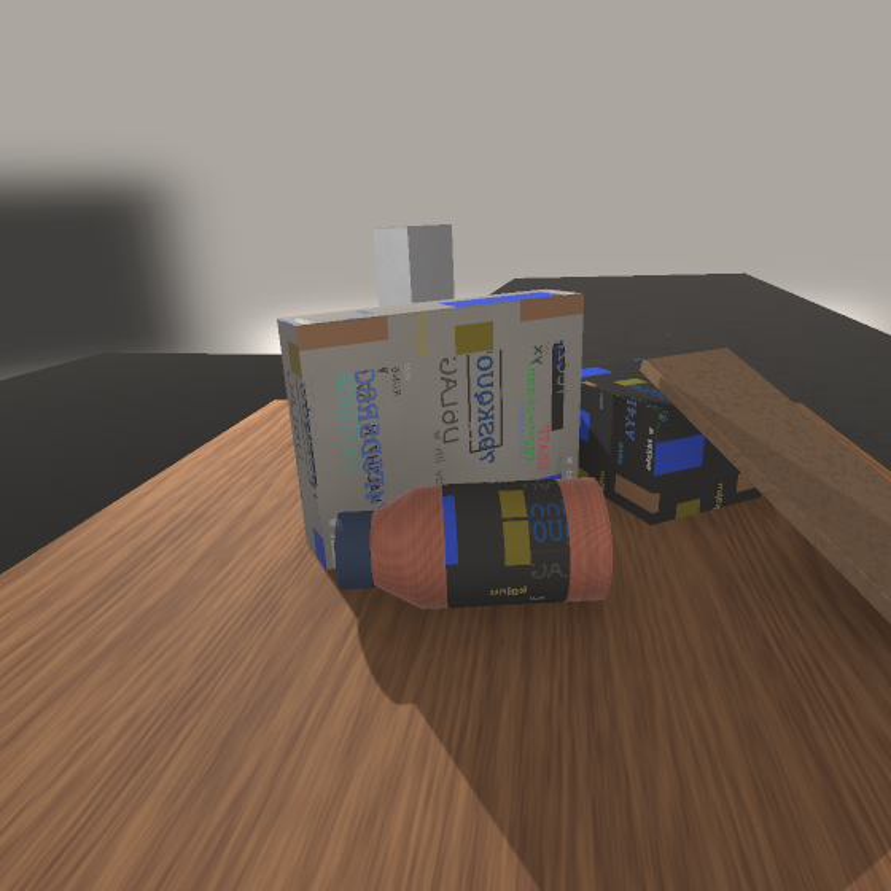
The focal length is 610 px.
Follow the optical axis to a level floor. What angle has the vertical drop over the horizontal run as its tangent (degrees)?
20°.
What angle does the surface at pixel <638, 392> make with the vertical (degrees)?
90°.
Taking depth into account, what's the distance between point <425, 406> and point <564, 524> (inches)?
3.4 inches.
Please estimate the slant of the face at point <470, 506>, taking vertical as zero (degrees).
64°.
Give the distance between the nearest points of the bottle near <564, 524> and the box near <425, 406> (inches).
0.5 inches.
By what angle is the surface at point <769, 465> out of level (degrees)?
24°.
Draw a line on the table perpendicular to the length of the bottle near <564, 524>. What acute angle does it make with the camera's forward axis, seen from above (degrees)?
1°.
